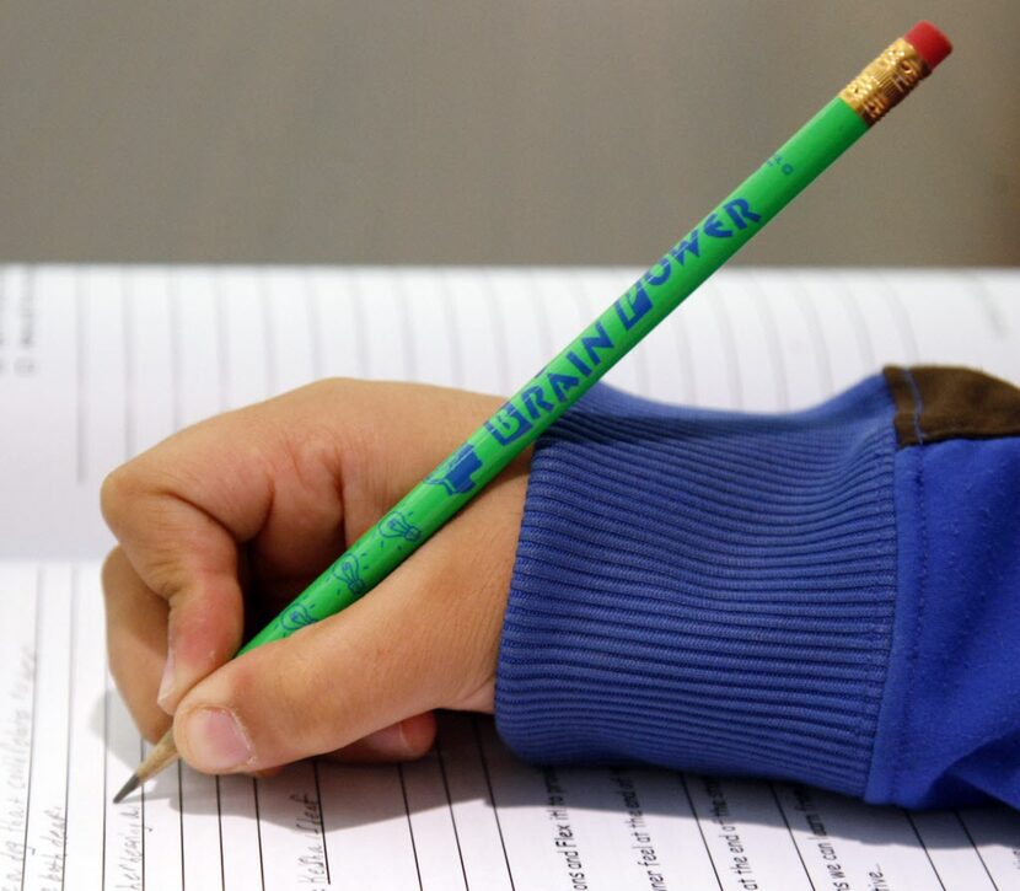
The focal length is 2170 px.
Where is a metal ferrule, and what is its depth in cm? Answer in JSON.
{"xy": [885, 81], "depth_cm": 32.4}
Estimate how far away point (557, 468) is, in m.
0.350
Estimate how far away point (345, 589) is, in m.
0.348
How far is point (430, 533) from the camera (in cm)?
34.8
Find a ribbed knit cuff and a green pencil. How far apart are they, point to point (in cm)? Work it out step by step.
Ribbed knit cuff: pixel (707, 588), depth ≈ 35.3 cm
Green pencil: pixel (599, 342), depth ≈ 34.3 cm
Offset in the image plane ≈ 4.3 cm
Depth offset = 35.3 − 34.3 = 1.0 cm
Straight-line distance = √(offset in the image plane² + depth offset²) = √(4.3² + 1.0²) = 4.4 cm
